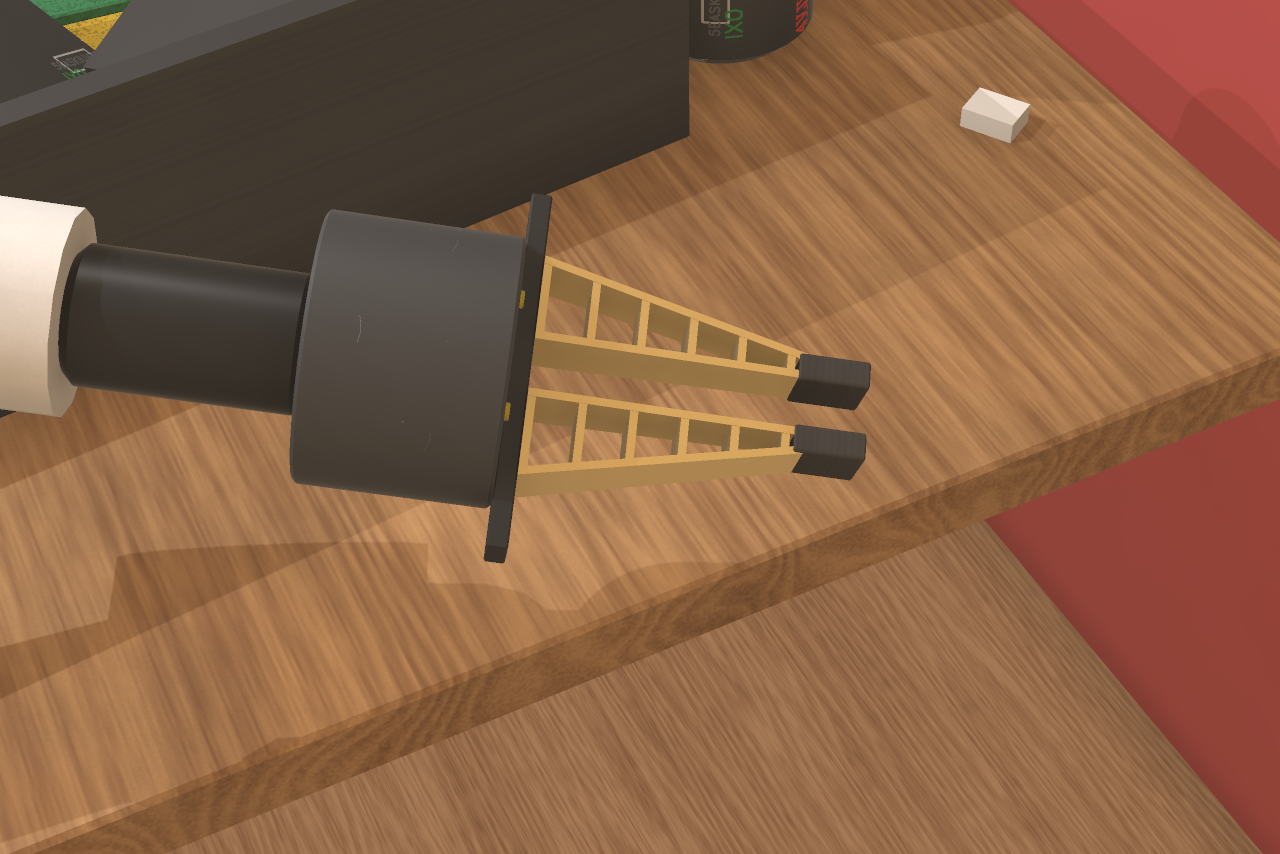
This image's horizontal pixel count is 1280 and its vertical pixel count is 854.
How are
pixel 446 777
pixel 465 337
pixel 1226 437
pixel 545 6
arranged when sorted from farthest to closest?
pixel 446 777, pixel 1226 437, pixel 545 6, pixel 465 337

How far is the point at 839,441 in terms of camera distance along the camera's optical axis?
0.564m

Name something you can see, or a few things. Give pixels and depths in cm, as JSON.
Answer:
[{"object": "block", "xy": [995, 115], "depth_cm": 83.7}]

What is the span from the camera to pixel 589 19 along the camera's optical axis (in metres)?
0.776

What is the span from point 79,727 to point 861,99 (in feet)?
1.398

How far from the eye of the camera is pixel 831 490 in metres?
0.703

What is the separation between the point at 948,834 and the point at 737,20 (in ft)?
2.210

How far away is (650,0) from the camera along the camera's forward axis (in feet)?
2.585

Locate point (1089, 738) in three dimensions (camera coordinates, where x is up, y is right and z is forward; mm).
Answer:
(-216, 312, 1389)

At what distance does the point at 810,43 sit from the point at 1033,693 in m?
0.667

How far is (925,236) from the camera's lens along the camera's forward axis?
0.798 metres

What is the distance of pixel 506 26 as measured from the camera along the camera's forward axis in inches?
29.75

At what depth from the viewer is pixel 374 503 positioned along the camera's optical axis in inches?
27.70

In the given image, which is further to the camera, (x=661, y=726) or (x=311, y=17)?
(x=661, y=726)

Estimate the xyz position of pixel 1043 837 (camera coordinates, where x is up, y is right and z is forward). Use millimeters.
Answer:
(-274, 269, 1334)

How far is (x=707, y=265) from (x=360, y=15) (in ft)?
0.552

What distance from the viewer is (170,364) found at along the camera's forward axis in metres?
0.544

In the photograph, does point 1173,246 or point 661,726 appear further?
point 661,726
